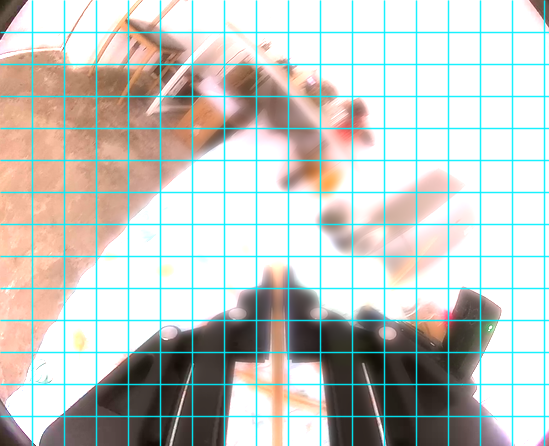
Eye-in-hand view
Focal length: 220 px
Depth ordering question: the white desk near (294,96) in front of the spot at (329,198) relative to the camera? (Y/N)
Y
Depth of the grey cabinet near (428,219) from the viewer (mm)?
1744 millimeters
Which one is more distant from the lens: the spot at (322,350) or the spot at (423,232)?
The spot at (423,232)
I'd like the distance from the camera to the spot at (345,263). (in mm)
293 millimeters
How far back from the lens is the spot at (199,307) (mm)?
180 millimeters
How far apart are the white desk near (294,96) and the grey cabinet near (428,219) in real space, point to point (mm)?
1693 millimeters
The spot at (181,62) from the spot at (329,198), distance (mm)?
1758 millimeters
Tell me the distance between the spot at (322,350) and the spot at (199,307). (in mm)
143 millimeters
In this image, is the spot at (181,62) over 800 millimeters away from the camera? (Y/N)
Y
